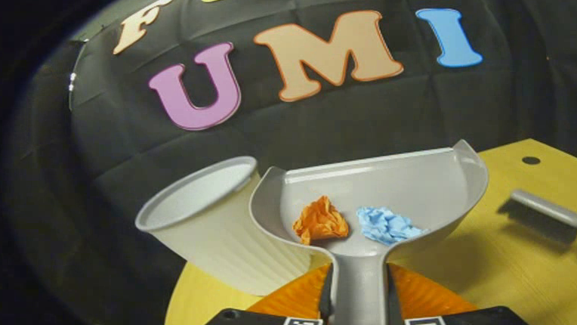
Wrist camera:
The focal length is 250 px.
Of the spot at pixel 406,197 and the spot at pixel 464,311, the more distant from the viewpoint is the spot at pixel 406,197.
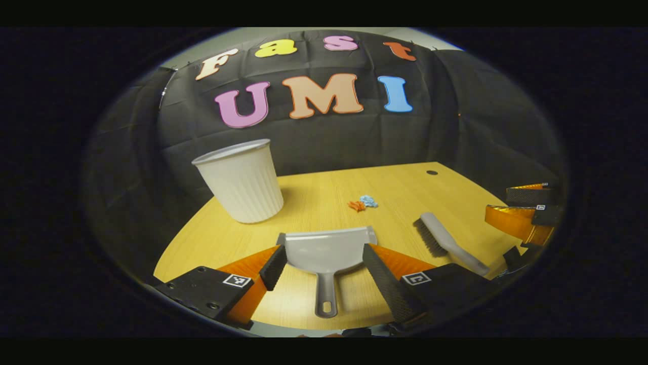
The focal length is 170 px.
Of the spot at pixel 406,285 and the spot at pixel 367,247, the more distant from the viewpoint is the spot at pixel 367,247.
